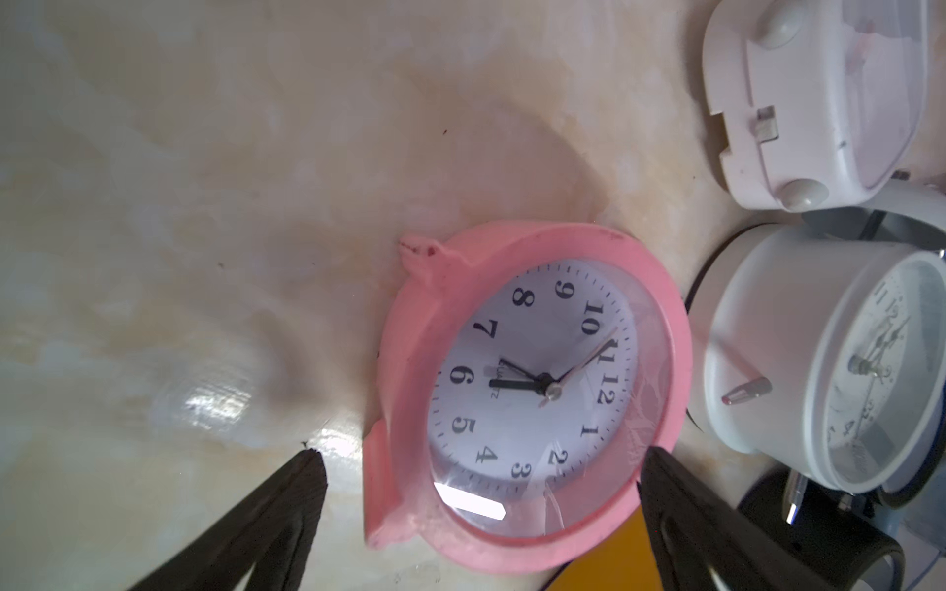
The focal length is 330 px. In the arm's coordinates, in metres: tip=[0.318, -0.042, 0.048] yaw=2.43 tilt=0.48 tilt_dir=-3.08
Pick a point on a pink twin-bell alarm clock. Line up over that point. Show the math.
Pink twin-bell alarm clock: pixel (532, 388)
Where the gripper would land: (445, 409)
Error right in the image ≈ 0.020 m
Error up in the image ≈ 0.018 m
Image right, in the arm's axes = (cos(yaw), sin(yaw)) = (cos(2.43), sin(2.43)) = (-0.757, 0.653)
Image up, in the arm's axes = (-sin(yaw), cos(yaw)) = (-0.653, -0.757)
Move = error right * image right + error up * image up = 0.020 * (-0.757, 0.653) + 0.018 * (-0.653, -0.757) = (-0.027, -0.001) m
Target = tip + move = (0.318, -0.042) + (-0.027, -0.001) = (0.291, -0.043) m
Length of the move = sqrt((-0.027)^2 + (-0.001)^2) = 0.027 m
Lined up to begin with (within 0.02 m)? 0.027 >= 0.02, so no
